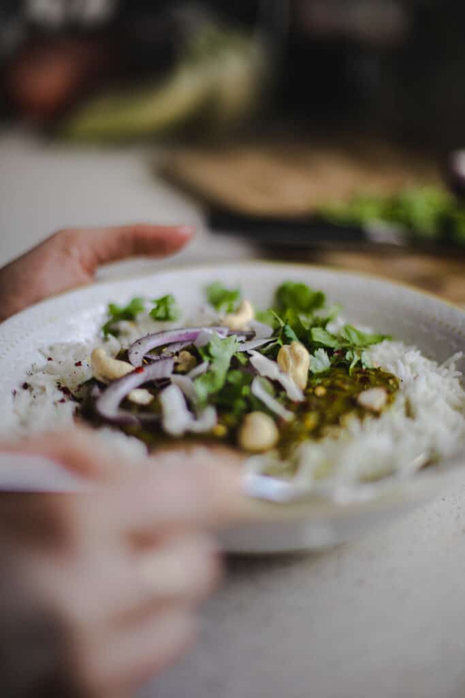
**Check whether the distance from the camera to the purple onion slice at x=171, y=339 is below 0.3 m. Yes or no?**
no

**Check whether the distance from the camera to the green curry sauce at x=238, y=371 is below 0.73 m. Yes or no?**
yes

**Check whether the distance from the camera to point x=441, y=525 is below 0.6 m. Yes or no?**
yes

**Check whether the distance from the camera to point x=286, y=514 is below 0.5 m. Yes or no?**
yes

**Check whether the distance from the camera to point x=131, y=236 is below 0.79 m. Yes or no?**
yes

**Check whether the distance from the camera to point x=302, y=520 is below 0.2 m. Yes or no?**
no

